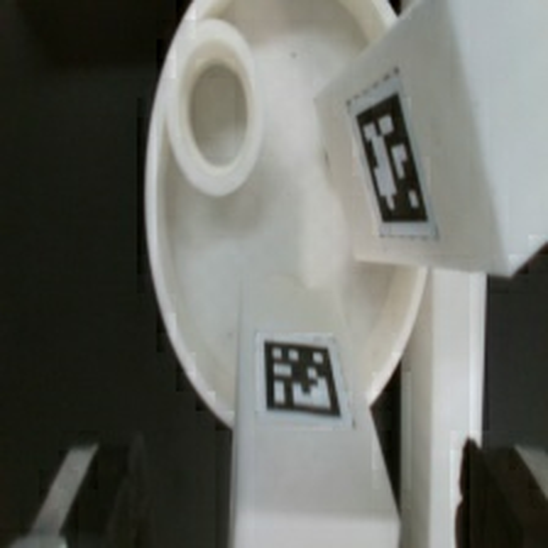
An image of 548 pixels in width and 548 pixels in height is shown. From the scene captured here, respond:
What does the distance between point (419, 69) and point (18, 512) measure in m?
0.19

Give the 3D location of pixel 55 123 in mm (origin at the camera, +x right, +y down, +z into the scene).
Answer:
(-88, -33, 154)

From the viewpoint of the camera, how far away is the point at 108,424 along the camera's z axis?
169 mm

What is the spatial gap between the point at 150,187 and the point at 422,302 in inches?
4.26

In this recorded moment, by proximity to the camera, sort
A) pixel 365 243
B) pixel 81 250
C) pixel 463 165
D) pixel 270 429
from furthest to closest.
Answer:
pixel 81 250 > pixel 365 243 > pixel 270 429 > pixel 463 165

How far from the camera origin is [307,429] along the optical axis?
0.330 feet

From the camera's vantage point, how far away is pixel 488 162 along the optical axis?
0.08m

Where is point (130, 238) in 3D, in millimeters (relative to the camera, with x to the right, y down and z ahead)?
(-61, -7, 161)

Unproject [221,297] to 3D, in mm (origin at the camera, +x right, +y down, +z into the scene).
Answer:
(-24, 7, 164)

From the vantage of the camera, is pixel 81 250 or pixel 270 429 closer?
pixel 270 429

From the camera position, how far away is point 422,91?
0.292 feet

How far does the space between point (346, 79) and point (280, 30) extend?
0.04 metres

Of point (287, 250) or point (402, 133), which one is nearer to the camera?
point (402, 133)

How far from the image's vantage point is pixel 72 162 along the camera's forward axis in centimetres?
15.6

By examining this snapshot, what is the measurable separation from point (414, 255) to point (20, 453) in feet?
0.55

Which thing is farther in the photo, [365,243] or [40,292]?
[40,292]

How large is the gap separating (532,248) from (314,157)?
0.09 m

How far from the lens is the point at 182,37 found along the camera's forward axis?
0.14m

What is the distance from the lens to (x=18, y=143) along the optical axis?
15.4 cm

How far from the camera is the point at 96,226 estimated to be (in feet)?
0.52

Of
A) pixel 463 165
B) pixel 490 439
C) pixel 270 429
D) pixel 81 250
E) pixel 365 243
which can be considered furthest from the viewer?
pixel 490 439

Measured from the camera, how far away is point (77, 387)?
0.17 metres

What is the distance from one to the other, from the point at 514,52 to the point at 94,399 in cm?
16.5
